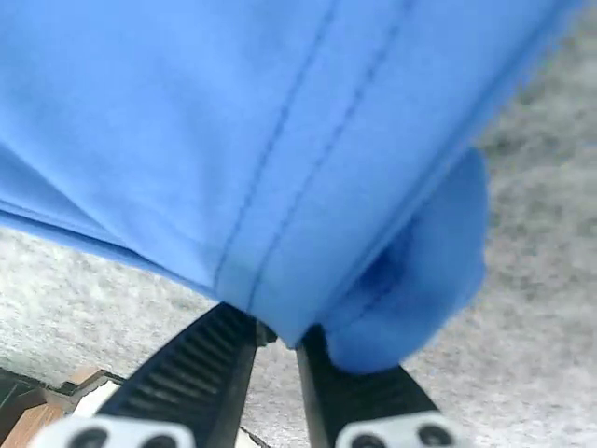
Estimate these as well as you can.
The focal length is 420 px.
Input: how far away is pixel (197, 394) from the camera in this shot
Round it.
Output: Around 9cm.
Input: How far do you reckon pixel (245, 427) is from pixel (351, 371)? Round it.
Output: Straight line: 13cm.
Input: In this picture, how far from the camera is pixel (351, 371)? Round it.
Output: That's 10cm.
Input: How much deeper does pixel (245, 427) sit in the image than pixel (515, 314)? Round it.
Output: Pixel (245, 427) is farther by 9cm.
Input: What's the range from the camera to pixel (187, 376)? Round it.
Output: Estimated at 9cm.
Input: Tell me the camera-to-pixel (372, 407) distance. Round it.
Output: I'd say 8cm.
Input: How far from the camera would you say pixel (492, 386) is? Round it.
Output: It's about 13cm away.
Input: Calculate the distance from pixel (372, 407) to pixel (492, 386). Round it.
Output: The distance is about 7cm.
